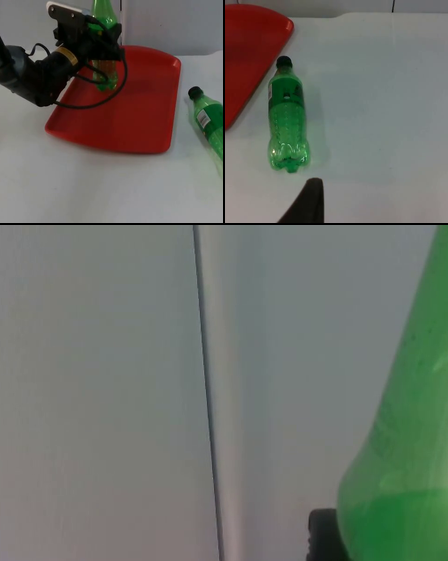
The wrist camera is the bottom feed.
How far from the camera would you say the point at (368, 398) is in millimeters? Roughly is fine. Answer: 299 mm
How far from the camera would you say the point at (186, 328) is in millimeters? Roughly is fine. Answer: 242 mm
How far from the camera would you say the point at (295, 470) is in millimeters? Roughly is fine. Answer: 290 mm
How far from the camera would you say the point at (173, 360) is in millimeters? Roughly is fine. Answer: 243 mm
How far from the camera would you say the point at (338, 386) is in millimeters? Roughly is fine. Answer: 288 mm
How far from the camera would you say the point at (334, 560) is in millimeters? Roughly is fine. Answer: 91 mm
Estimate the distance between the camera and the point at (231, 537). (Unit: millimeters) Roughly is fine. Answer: 281 mm
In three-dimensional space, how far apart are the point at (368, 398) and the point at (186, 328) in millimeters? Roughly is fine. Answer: 117 mm
